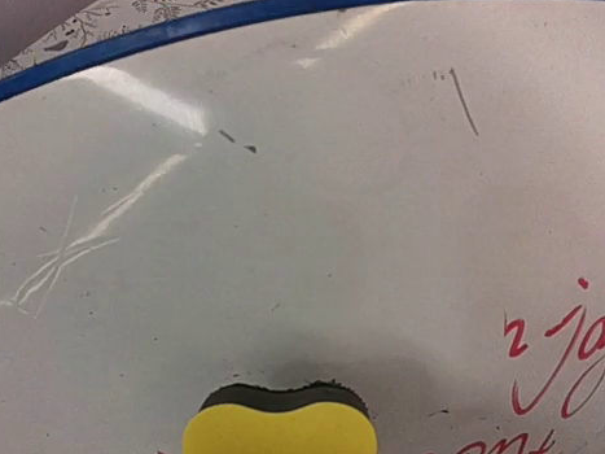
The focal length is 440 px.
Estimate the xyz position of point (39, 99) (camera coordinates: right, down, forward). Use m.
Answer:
(-0.065, -0.033, 0.093)

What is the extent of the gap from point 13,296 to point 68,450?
0.198 ft

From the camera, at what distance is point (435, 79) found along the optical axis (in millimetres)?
100

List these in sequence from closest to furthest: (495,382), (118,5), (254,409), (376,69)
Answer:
(254,409) → (376,69) → (495,382) → (118,5)

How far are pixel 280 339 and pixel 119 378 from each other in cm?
5.0

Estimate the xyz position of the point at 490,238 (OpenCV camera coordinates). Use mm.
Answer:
(51, 2, 114)

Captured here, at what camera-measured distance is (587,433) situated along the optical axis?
143mm

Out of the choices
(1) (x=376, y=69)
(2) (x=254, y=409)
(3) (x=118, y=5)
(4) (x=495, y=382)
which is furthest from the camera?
(3) (x=118, y=5)

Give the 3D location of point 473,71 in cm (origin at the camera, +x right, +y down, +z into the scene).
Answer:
(4.3, -3.9, 10.0)

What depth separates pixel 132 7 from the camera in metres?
0.423

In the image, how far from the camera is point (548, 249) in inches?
4.58

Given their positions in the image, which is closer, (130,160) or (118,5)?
(130,160)

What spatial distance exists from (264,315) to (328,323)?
17mm

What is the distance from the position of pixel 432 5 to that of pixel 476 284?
2.94 inches

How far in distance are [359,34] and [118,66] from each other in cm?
5.7

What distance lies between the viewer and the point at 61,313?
4.31 inches

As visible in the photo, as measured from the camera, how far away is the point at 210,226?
10.6 centimetres

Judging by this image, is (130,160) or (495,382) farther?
(495,382)

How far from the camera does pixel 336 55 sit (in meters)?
0.097

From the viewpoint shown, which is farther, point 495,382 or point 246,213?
point 495,382

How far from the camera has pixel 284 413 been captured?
0.078 m

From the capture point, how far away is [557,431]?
14.0 cm

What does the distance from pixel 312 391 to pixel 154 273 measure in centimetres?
5.1
